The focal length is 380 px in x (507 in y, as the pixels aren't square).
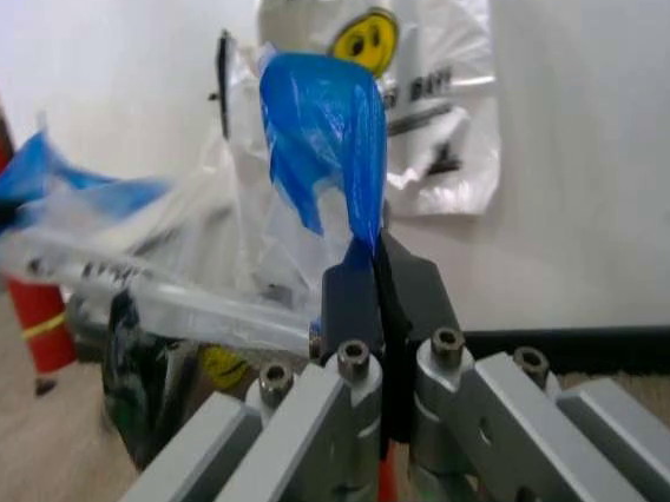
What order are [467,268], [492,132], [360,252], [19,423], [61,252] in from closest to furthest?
[360,252], [61,252], [492,132], [467,268], [19,423]

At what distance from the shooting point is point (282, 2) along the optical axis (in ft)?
1.524

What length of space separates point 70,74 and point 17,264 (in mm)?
573

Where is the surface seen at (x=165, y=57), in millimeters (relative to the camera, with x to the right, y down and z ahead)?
(-277, -238, 624)

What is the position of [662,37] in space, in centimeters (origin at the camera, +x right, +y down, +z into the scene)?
(34.5, -16.9, 40.5)

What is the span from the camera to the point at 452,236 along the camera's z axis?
532 millimetres

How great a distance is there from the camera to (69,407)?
0.768m

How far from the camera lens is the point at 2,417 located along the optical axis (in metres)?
0.794

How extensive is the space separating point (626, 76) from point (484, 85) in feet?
0.534

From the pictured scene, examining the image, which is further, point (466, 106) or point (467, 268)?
point (467, 268)

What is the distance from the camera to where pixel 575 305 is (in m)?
0.501

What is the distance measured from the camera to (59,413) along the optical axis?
0.754 meters

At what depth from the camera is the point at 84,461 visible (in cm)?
61.7

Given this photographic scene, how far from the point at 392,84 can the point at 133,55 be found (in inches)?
17.87

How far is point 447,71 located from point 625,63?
0.627 ft

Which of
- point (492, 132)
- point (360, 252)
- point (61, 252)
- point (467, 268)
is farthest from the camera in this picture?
point (467, 268)

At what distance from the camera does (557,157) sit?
46.6cm

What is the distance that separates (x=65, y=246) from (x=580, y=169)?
1.732 ft

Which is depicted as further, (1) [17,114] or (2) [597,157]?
(1) [17,114]

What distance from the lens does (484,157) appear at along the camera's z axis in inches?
17.01

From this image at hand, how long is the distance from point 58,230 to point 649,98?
577 mm

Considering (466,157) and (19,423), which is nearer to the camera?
(466,157)

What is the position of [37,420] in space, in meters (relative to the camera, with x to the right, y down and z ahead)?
(-0.590, 0.251, 0.750)
